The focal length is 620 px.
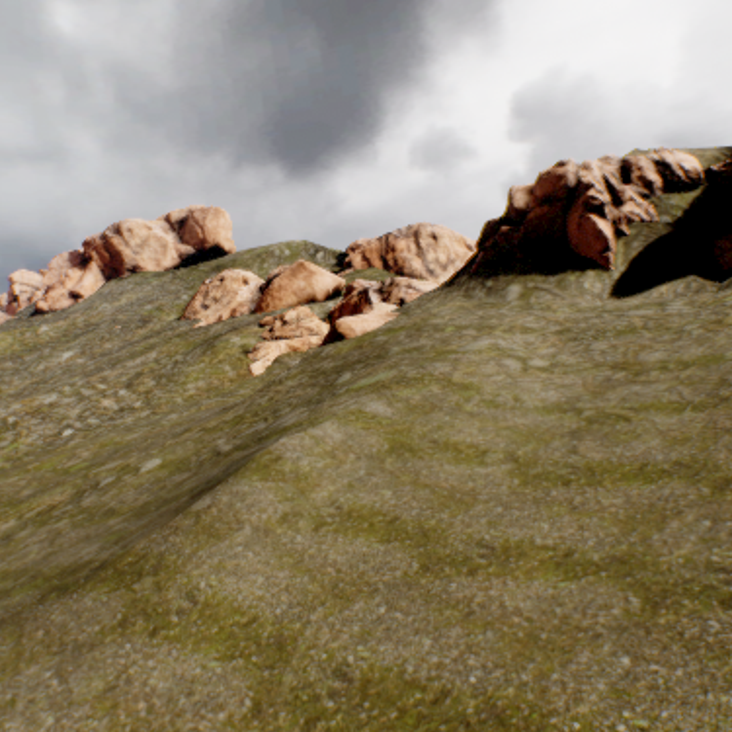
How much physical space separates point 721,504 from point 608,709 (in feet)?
14.6

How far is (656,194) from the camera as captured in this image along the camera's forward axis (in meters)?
29.0

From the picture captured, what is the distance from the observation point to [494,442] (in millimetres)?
13478

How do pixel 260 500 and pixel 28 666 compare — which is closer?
pixel 28 666

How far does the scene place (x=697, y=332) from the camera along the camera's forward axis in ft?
59.4

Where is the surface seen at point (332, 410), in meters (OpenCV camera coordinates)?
(-0.95, 1.16, 16.88)

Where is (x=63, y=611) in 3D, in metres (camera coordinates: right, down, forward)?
(-4.66, 3.74, 9.60)

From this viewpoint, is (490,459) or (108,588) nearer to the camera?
(108,588)

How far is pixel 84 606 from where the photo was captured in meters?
9.60

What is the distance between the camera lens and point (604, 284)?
85.7 ft

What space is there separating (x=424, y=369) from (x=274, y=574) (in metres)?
9.99

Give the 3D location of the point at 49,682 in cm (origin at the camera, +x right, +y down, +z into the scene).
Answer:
(-393, 388, 780)

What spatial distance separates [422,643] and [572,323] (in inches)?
667

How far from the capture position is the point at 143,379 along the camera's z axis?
1847 inches

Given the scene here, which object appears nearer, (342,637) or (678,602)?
(678,602)

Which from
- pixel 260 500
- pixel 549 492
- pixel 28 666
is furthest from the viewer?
pixel 260 500

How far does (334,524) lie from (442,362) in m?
9.11

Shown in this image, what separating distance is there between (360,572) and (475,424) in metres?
5.99

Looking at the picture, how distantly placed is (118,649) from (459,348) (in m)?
14.4

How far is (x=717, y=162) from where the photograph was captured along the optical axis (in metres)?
30.5

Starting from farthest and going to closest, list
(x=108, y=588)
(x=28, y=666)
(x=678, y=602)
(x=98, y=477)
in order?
1. (x=98, y=477)
2. (x=108, y=588)
3. (x=28, y=666)
4. (x=678, y=602)

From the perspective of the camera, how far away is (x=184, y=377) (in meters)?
45.3

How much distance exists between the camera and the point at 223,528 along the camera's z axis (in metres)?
11.0
